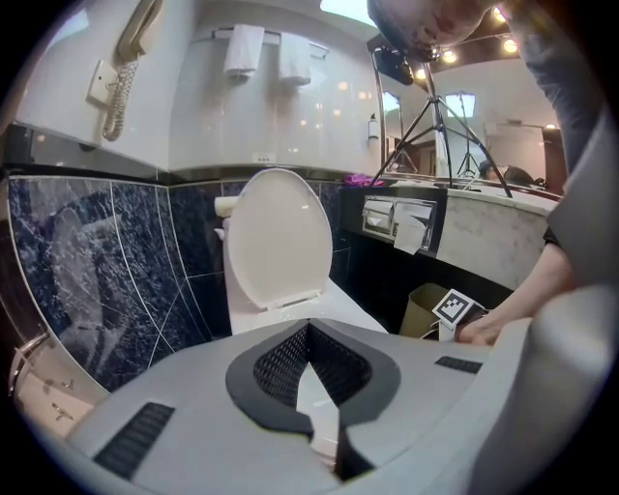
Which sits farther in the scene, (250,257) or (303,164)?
(303,164)

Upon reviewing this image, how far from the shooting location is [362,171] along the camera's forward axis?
2.617 feet

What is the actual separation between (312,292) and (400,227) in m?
0.404

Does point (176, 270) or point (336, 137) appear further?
point (336, 137)

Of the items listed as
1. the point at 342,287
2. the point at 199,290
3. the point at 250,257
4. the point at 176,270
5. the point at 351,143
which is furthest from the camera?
the point at 342,287

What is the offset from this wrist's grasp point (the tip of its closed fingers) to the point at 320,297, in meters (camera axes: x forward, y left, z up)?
(0.384, -0.043, -0.128)

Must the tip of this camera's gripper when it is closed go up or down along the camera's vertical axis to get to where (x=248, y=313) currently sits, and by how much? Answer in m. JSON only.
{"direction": "down", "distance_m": 0.169}

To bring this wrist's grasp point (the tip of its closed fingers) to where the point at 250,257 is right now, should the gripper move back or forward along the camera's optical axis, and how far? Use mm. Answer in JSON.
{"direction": "forward", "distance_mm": 319}

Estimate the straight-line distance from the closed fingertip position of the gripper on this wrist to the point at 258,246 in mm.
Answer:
368

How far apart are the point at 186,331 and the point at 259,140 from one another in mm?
838

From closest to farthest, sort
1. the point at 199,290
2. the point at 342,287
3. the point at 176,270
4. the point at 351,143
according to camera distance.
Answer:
1. the point at 176,270
2. the point at 199,290
3. the point at 351,143
4. the point at 342,287

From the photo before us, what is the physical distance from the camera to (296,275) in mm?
496

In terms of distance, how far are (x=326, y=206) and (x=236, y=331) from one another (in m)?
0.686

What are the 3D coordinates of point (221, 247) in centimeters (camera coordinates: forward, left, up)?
(60.2, 38.1, -0.6)

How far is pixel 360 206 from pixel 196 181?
72.6 centimetres

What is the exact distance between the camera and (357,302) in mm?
1017

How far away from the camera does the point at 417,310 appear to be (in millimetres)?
541

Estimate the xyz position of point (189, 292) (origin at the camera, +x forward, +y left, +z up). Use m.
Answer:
(0.557, 0.544, -0.219)

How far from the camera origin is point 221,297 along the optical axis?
0.669 meters

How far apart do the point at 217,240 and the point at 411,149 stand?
134.4 centimetres

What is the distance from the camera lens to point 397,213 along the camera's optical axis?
0.489 m

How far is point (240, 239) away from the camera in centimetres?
41.1

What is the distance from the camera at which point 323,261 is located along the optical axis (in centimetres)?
53.3

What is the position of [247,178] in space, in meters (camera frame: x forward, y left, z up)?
(0.565, 0.250, 0.286)

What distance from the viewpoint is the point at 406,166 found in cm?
85.7

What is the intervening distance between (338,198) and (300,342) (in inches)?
31.17
